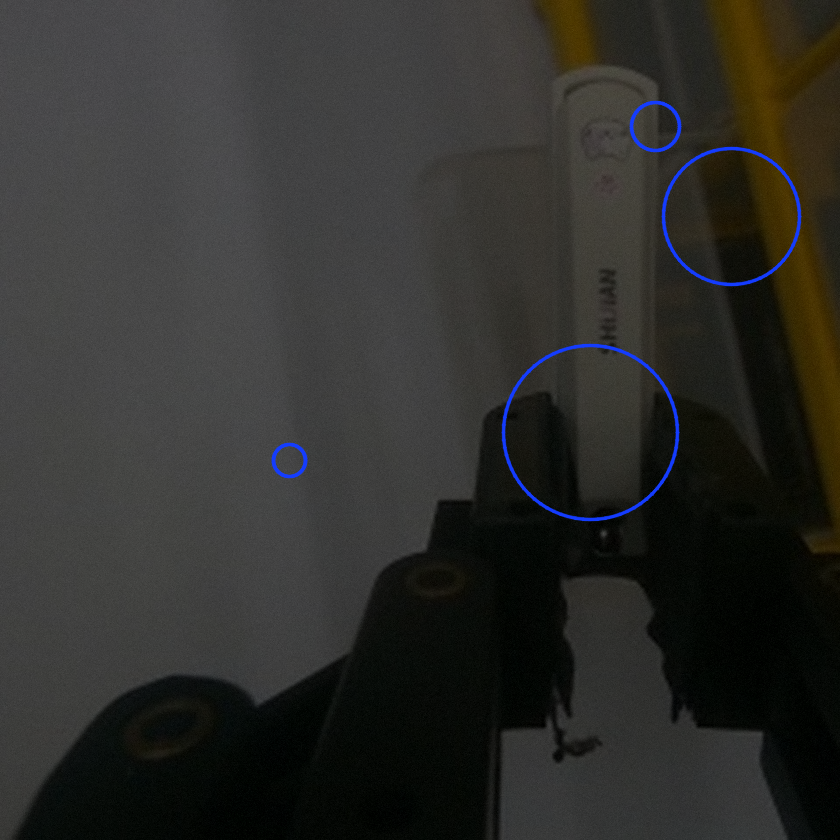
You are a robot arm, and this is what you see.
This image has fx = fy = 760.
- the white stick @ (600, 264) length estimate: 2 in
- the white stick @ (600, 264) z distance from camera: 3 in
